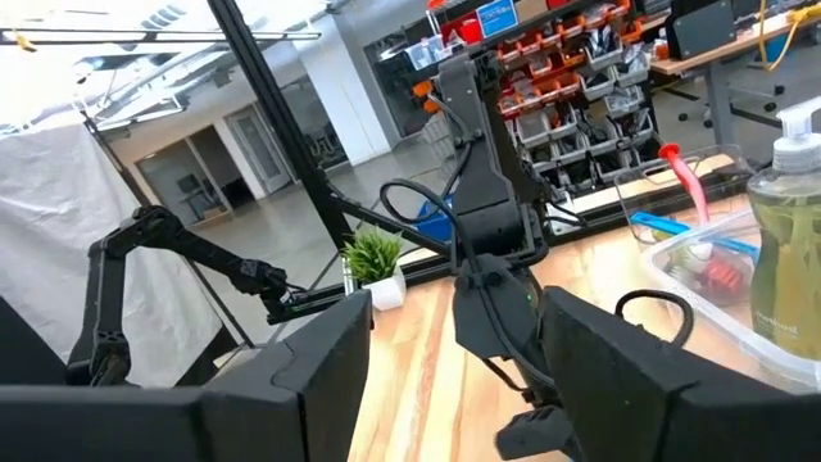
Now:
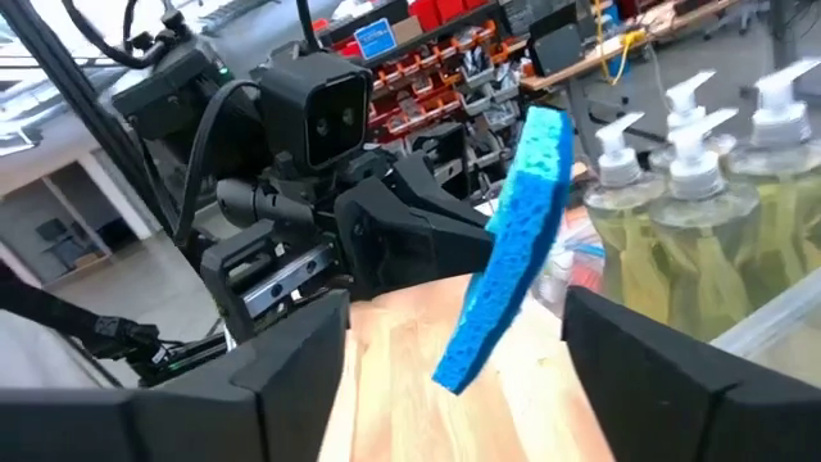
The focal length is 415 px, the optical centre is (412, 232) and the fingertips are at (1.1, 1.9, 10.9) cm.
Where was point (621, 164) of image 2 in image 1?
[804, 149]
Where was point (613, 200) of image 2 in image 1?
[786, 187]
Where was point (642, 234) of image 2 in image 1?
[812, 227]
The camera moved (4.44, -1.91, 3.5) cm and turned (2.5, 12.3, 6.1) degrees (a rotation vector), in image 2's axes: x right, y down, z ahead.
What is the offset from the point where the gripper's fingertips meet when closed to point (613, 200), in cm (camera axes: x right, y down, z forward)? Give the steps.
In image 1: (786, 187)
Lens distortion: small, but the point shifts too little to triangulate reliably
Estimated depth ≈ 31.7 cm
Right of the camera ≈ 15.5 cm
Down from the camera ≈ -2.4 cm
Offset = (right, down, depth) - fingertips = (15.5, -2.4, 31.7) - (1.1, 1.9, 10.9) = (14.4, -4.3, 20.8) cm
Between the fingers? no
